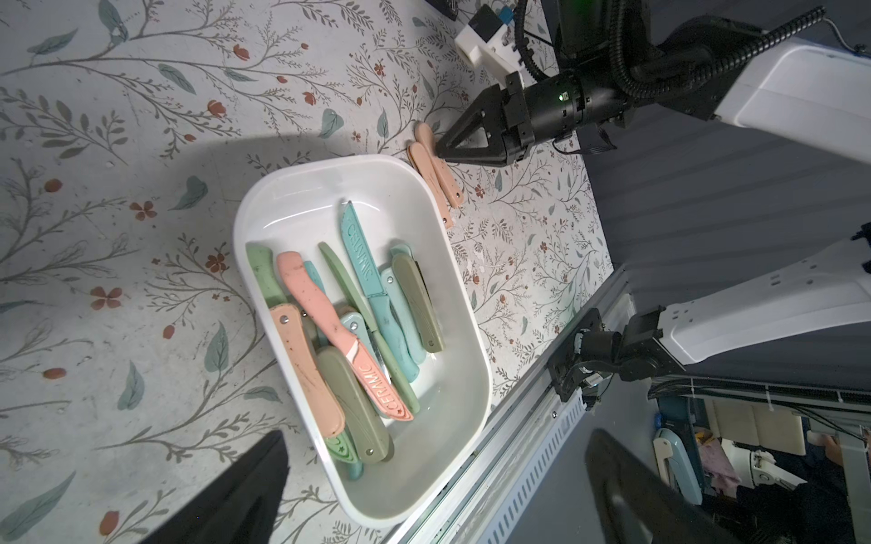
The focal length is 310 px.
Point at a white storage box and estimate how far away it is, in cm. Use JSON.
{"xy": [288, 216], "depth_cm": 25.2}
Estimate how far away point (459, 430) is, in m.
0.284
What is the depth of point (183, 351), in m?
0.202
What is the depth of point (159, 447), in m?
0.189
